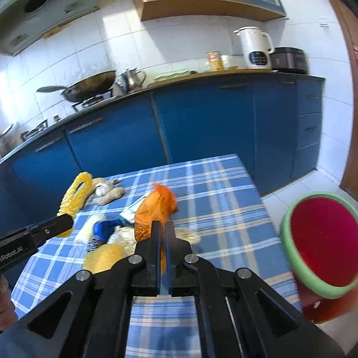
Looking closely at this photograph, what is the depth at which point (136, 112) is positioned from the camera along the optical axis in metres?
0.609

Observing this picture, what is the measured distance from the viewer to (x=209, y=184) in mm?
397

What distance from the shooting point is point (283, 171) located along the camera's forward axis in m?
0.993

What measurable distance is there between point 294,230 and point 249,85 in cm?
68.4

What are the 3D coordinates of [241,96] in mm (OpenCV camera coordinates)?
(298, -381, 681)

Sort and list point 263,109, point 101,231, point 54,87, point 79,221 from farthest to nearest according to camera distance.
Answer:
point 263,109
point 54,87
point 79,221
point 101,231

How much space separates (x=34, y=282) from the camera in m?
0.209

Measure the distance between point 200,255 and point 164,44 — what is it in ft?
4.003

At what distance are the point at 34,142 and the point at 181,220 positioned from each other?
0.703 metres

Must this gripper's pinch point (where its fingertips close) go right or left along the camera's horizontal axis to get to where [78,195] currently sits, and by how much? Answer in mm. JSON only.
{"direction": "left", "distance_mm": 105}

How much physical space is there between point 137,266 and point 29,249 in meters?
0.093

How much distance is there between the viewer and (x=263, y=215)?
28.4cm

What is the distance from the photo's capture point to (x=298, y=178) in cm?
108.7

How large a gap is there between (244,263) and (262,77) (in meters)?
0.826

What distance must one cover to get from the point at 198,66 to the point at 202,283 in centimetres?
128.3

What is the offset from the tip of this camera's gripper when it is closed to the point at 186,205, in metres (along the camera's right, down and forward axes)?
(0.028, 0.016, 0.226)

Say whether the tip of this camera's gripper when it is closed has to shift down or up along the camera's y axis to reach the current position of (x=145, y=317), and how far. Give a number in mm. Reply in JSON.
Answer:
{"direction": "down", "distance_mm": 148}

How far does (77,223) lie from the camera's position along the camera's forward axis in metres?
0.369

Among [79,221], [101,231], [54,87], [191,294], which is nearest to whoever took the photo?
[191,294]

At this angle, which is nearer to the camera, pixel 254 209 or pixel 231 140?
pixel 254 209

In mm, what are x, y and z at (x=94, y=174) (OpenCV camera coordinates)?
(-367, -21, 680)

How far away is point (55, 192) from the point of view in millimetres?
657

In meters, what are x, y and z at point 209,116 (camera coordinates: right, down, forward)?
(0.133, -0.269, 0.692)

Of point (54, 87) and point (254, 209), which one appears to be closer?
point (254, 209)

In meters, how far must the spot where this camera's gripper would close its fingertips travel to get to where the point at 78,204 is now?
0.113

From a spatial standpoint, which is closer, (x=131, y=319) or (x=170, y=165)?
(x=131, y=319)

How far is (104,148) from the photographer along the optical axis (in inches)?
25.29
